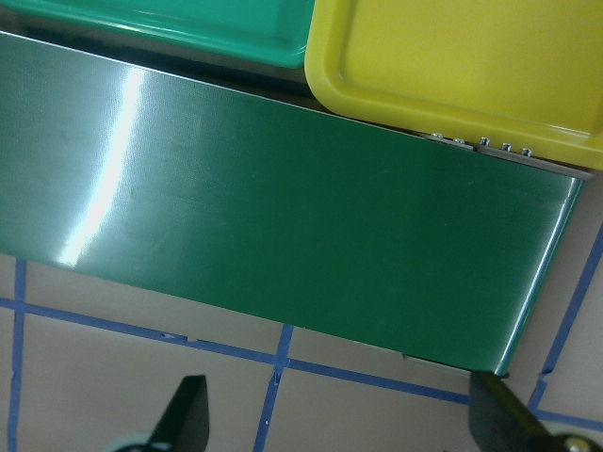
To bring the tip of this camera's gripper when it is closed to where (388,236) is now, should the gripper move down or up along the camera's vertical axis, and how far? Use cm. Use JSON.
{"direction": "up", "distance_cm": 5.1}

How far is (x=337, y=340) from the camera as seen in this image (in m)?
0.398

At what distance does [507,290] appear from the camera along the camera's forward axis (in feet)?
1.005

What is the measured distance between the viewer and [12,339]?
41.1 centimetres

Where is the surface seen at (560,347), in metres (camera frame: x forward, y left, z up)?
(0.392, -0.228, -0.112)

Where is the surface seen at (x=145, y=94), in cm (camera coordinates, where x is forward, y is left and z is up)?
(28.1, 10.4, 8.3)

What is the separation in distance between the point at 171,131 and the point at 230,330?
19.6cm

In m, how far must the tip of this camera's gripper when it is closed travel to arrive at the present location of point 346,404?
0.280

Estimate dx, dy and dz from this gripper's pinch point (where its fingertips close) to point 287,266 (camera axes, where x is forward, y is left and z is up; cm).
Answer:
(14.6, 2.4, 2.9)

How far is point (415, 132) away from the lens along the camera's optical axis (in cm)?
31.9

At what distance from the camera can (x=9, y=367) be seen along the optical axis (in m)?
0.419

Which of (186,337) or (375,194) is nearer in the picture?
(375,194)

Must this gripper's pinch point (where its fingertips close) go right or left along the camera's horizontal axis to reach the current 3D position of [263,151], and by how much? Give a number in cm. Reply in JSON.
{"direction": "left", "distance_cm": 4.0}

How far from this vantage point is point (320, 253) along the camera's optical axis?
0.993ft

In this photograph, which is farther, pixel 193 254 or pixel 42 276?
pixel 42 276

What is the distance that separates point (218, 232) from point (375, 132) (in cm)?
12.6

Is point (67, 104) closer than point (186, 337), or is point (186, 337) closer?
point (67, 104)

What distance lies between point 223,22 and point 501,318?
0.300m

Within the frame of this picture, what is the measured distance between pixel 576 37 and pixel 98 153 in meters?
0.354

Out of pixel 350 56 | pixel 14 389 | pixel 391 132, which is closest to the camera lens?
pixel 391 132

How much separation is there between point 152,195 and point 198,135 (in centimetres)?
5.4

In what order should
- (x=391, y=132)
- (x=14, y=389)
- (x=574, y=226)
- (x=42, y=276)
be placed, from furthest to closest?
1. (x=14, y=389)
2. (x=42, y=276)
3. (x=574, y=226)
4. (x=391, y=132)

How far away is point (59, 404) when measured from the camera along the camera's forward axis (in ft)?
1.405

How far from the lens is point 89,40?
0.338m

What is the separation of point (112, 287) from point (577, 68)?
16.65 inches

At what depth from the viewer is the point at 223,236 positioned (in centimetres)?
30.4

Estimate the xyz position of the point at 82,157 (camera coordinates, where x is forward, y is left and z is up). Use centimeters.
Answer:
(29.6, 15.3, 4.4)
